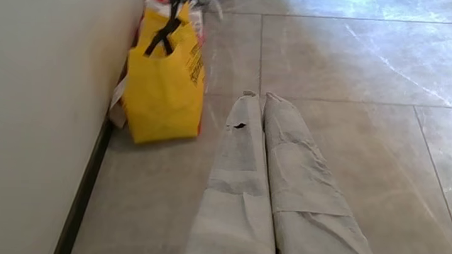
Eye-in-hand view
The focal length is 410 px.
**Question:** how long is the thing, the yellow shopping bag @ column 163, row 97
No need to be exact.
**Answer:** It's 30 centimetres long.

